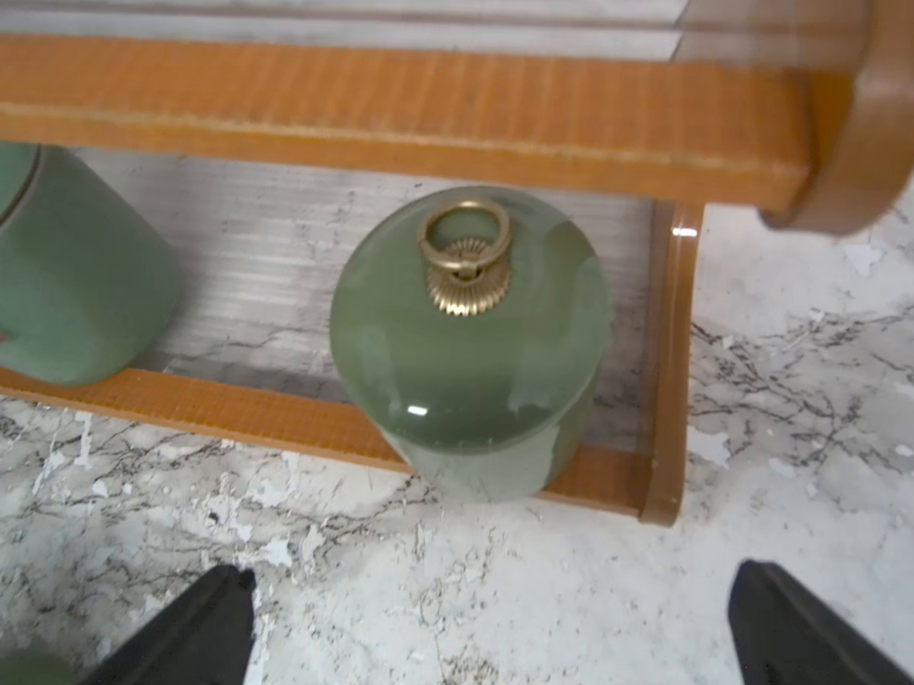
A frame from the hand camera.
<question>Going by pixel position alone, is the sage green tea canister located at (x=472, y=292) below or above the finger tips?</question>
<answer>above</answer>
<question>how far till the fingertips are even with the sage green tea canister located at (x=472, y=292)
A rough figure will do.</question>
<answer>2 in</answer>
